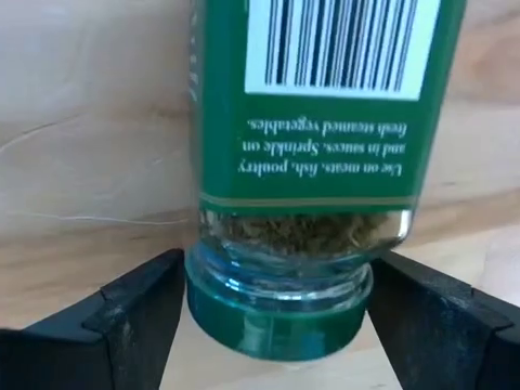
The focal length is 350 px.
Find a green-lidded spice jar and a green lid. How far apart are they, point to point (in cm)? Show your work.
Green-lidded spice jar: pixel (320, 72), depth ≈ 5.4 cm
Green lid: pixel (269, 335), depth ≈ 7.6 cm
Difference across the image ≈ 5.0 cm
Depth difference = 7.6 - 5.4 = 2.2 cm
Distance = √(difference across the image² + depth difference²) = √(5.0² + 2.2²) = 5.5 cm
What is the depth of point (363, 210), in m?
0.064
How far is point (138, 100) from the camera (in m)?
0.091
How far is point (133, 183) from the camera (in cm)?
9.9
